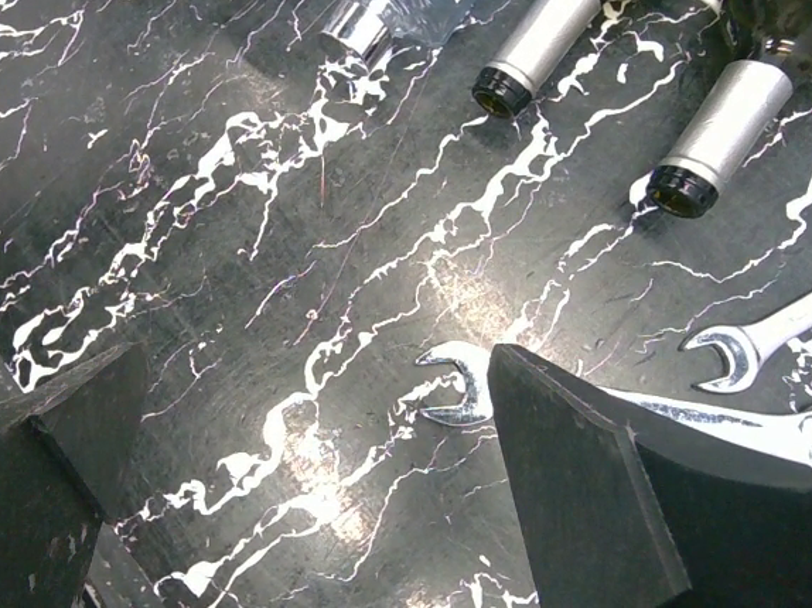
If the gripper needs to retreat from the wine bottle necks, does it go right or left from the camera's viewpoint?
Left
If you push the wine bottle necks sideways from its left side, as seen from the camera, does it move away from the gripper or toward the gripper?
Away from the gripper
